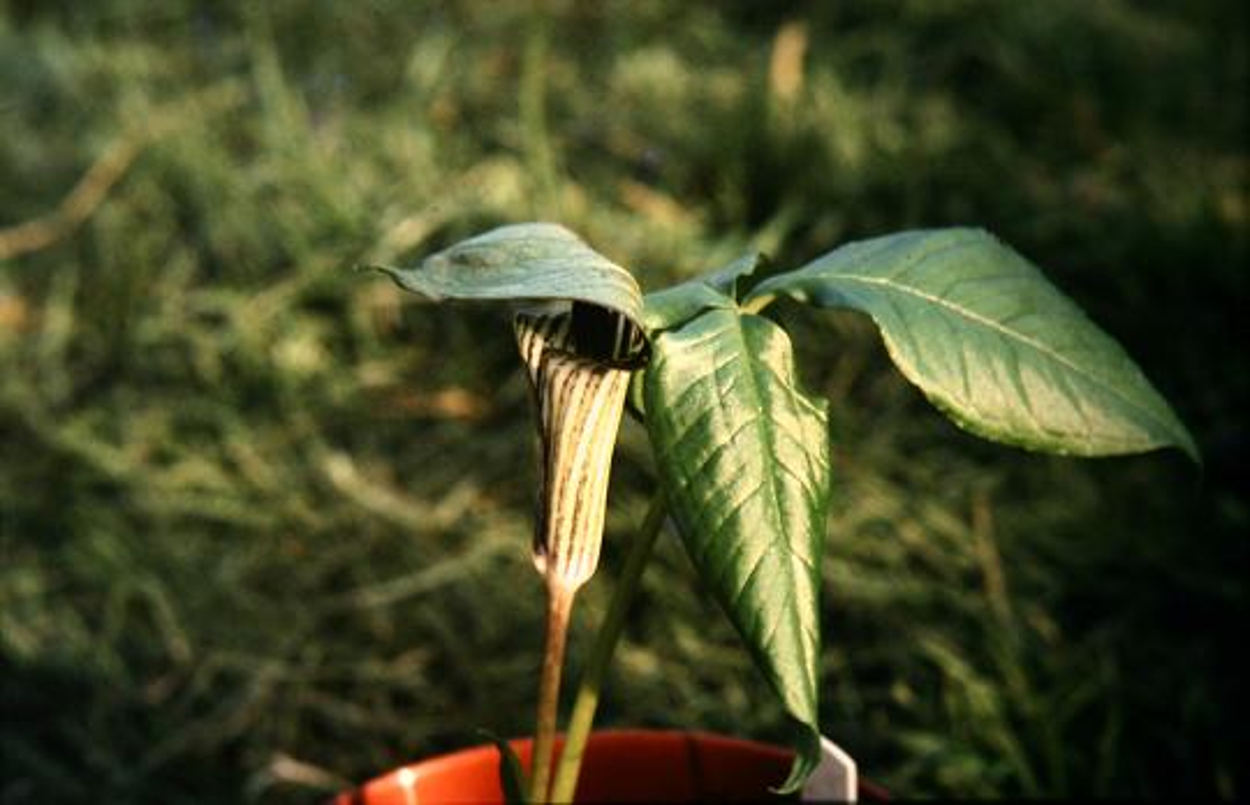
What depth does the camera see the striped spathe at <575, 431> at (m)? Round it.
approximately 0.47 metres
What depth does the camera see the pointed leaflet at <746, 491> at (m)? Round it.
approximately 0.44 metres
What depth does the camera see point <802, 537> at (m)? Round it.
approximately 0.44 metres
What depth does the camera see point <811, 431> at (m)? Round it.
approximately 0.46 metres
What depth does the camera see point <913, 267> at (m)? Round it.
approximately 0.49 metres
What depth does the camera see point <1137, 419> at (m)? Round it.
approximately 0.47 metres
